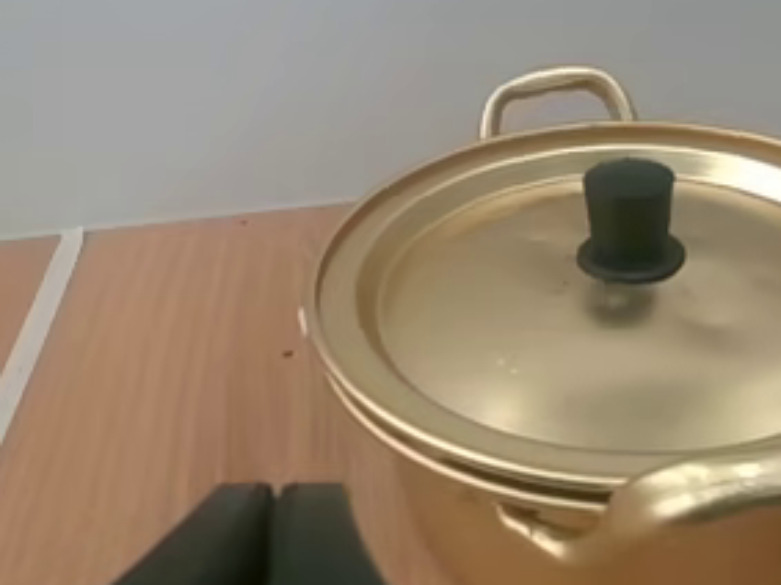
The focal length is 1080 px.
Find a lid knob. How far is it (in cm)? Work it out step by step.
Pixel: (633, 219)
Edges: (629, 158), (629, 282)
Size in the image = 282 - 158 = 124 px
Real size ≈ 3.2 cm
Depth = focal length × real size / size in the image = 1080 × 3.2 / 124 = 27.9 cm
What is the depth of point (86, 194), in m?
0.496
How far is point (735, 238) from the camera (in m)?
0.295
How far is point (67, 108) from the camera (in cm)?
47.3
